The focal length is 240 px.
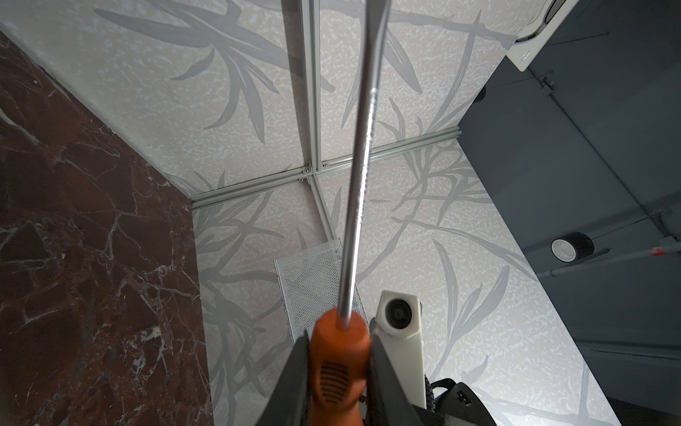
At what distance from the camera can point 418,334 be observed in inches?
7.44

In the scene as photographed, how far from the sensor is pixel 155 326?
40.8 cm

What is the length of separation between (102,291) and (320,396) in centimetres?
40.5

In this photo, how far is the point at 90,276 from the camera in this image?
0.312 metres

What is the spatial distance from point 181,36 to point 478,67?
718 mm

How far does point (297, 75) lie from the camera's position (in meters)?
0.517

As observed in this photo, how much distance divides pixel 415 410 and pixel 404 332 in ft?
0.152

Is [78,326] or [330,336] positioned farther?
[78,326]

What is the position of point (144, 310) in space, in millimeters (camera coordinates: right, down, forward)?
(-320, 151, 393)

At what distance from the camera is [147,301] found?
40.6cm

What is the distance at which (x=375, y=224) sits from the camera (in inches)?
30.62

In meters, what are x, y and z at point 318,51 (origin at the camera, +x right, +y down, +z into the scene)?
(-0.040, -0.291, 0.464)

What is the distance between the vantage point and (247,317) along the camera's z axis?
0.655m

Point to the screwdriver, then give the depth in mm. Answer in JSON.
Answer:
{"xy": [341, 354], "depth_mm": 73}

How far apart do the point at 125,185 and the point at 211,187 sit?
0.314 metres

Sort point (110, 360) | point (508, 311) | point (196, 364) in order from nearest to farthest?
point (110, 360), point (196, 364), point (508, 311)

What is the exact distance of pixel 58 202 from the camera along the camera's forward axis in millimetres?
296

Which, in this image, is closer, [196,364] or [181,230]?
[196,364]
